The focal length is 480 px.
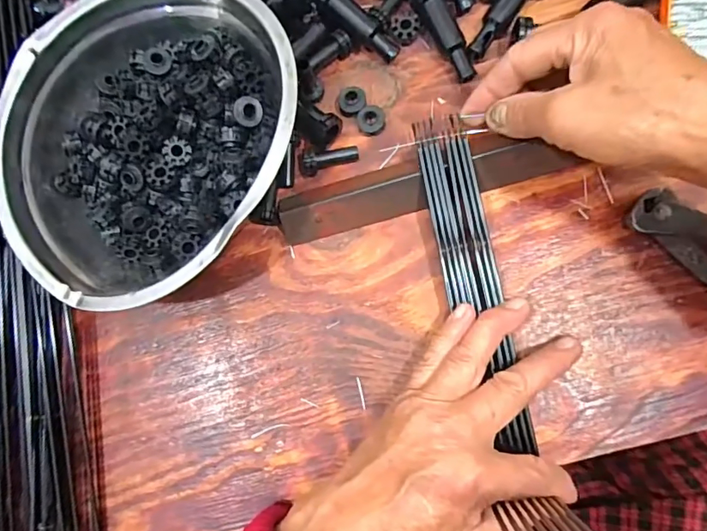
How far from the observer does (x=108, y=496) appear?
30.9 centimetres

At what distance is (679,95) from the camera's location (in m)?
0.22

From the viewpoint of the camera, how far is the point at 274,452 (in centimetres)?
30.9

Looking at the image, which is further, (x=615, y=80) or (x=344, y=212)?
(x=344, y=212)

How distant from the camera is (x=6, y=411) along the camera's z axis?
0.30 metres

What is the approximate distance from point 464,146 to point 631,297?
0.14 metres

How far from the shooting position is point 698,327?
0.30 meters

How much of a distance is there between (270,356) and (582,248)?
0.21m

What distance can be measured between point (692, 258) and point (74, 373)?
0.40 metres

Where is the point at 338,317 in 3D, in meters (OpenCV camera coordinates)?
(-0.010, 0.034, 0.316)

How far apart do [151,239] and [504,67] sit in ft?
0.80

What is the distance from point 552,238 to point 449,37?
0.479ft

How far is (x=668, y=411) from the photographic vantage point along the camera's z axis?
0.986ft

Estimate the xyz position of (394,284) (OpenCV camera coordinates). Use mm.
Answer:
(26, 12, 319)

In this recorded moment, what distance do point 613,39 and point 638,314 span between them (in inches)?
6.34

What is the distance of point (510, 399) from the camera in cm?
26.8

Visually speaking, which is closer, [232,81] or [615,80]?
[615,80]

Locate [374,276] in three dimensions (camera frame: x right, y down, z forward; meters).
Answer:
(0.013, 0.007, 0.320)

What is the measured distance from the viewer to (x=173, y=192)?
0.31 m

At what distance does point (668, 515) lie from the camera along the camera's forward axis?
0.44 metres

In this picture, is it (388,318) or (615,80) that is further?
(388,318)
